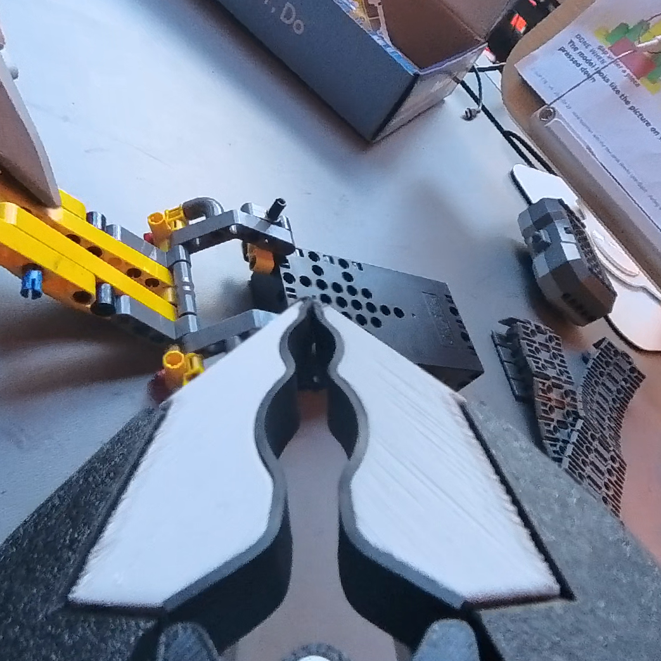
- Who is nearer to the camera, pixel <222, 130> or pixel <240, 390>?
- Looking at pixel <222, 130> and pixel <240, 390>, the camera sits closer to pixel <240, 390>.
- Guess how far pixel <100, 468> is from the lens.
- Looking through the camera, pixel <100, 468> is about 3.2 in away.
- depth from camera for pixel <637, 329>
- The range from the camera to pixel <637, 329> is 17.6 in.
- Range to pixel <237, 506>?
- The depth at pixel <237, 506> is 2.9 in.
- What's the camera's distance to pixel <513, 163>?
- Judging by eye, pixel <513, 163> is 21.7 in from the camera.
- Would pixel <654, 435> be more than 30 in from the camera in this shot?
- No
